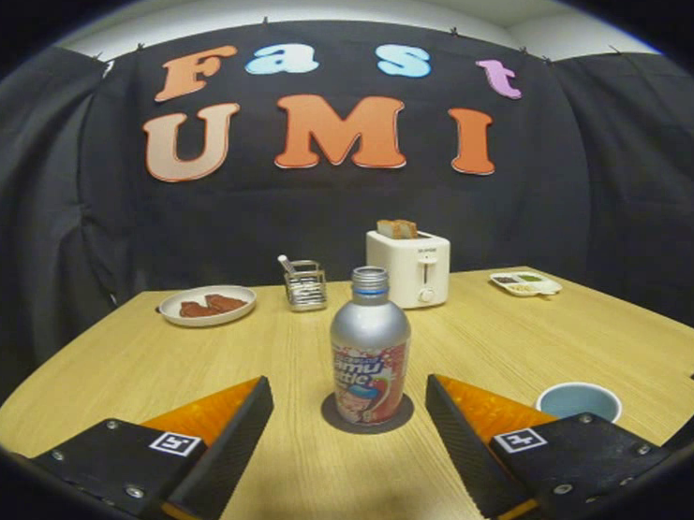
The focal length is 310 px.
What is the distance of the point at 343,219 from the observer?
0.740 meters

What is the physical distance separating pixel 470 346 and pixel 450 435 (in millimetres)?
326

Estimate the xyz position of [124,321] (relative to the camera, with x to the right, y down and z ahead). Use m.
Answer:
(-0.442, 0.133, 0.480)

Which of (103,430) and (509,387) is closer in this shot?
(103,430)

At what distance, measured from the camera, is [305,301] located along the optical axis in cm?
54.3

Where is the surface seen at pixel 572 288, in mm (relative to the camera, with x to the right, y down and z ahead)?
(556, 70, 601)

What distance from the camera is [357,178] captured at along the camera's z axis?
717 mm

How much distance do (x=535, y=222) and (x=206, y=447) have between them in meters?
0.981

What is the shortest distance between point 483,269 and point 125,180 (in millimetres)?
1041

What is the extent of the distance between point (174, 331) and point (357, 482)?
411 mm

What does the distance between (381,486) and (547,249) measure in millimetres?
933

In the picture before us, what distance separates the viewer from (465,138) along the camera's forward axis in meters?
0.718

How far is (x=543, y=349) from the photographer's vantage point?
1.204 ft

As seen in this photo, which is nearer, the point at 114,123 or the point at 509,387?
the point at 509,387

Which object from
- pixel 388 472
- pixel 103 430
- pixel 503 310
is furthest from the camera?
pixel 503 310

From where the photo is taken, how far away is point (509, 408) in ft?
0.330

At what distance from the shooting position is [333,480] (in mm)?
184

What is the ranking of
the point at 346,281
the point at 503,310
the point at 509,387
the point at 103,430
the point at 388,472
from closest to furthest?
the point at 103,430 → the point at 388,472 → the point at 509,387 → the point at 503,310 → the point at 346,281

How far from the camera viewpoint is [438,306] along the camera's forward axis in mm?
551

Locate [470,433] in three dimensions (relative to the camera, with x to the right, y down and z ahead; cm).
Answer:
(4.6, 7.1, 8.7)

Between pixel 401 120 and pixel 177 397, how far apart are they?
786 millimetres

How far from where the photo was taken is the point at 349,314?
0.224 metres
